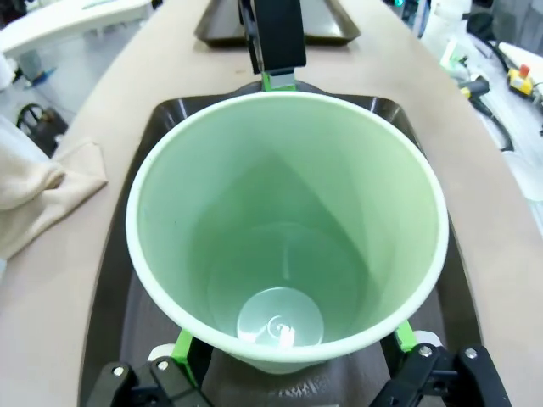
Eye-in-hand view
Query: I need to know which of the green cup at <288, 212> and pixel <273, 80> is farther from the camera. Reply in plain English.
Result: Of the pair the green cup at <288, 212> and pixel <273, 80>, the one farther out is pixel <273, 80>.
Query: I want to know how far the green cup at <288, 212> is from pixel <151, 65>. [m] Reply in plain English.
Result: The straight-line distance between the green cup at <288, 212> and pixel <151, 65> is 0.442 m.
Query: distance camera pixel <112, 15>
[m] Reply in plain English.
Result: The distance from the camera to pixel <112, 15> is 0.784 m.
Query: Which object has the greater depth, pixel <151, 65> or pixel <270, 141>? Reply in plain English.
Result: In terms of distance to the camera, between pixel <151, 65> and pixel <270, 141> the larger belongs to pixel <151, 65>.
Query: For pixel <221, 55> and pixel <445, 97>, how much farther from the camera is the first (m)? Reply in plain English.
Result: The depth offset of pixel <221, 55> relative to pixel <445, 97> is 0.062 m.
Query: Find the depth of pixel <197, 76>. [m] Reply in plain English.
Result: Pixel <197, 76> is at a depth of 0.418 m.
